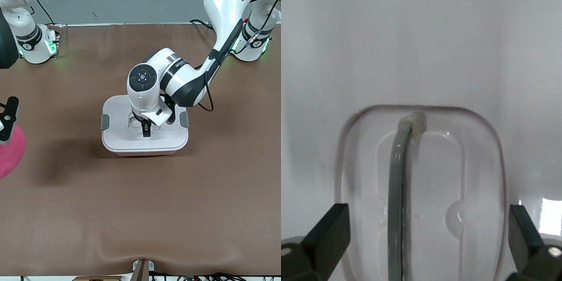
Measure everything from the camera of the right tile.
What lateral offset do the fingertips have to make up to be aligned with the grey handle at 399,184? Looks like 1.5 cm left.
